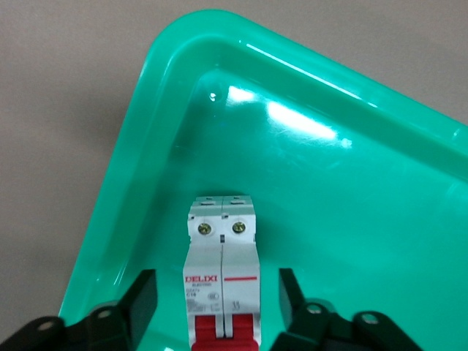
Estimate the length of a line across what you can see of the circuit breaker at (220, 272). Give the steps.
Actual size ≈ 3.5 cm
Endpoints: (183, 273), (259, 272)
Size in the image = sqrt((259 - 183)^2 + (273 - 272)^2) = 76 px
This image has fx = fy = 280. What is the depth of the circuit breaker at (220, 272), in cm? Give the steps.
Depth = focal length * actual size / size in the image = 280 * 3.5 / 76 = 12.9 cm
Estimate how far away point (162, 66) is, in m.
0.142
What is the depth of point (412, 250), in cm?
19.6
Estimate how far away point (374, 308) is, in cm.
20.6
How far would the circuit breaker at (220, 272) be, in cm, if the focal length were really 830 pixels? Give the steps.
Depth = focal length * actual size / size in the image = 830 * 3.5 / 76 = 38.2 cm
